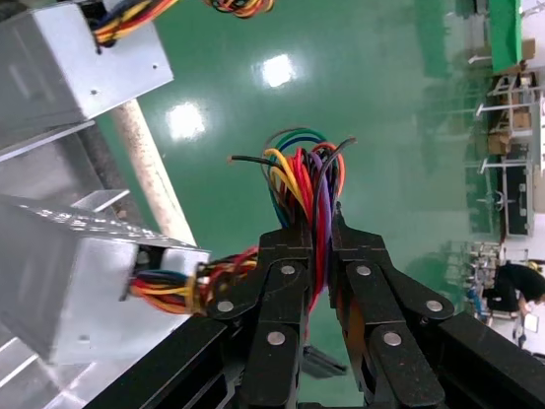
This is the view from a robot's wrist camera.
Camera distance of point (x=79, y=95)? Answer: 28.3 centimeters
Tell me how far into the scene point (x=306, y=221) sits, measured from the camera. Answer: 14.2 centimeters
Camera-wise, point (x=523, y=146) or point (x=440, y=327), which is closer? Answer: point (x=440, y=327)
